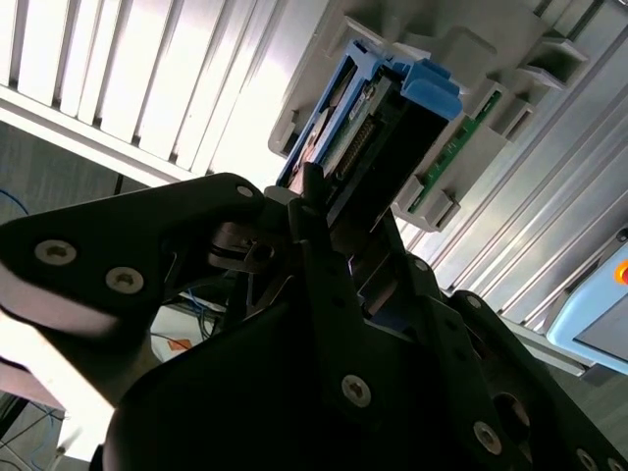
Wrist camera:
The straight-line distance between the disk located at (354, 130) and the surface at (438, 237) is 33.0 centimeters.
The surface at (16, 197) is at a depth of 133.4 centimeters.
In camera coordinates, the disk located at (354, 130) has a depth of 14.1 centimeters.
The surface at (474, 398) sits 7.7 centimeters from the camera.
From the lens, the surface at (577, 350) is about 47.1 centimeters away.
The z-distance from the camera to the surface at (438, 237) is 44.2 centimeters.
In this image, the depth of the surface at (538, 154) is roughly 39.2 centimeters.
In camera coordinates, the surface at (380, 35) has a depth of 33.5 centimeters.
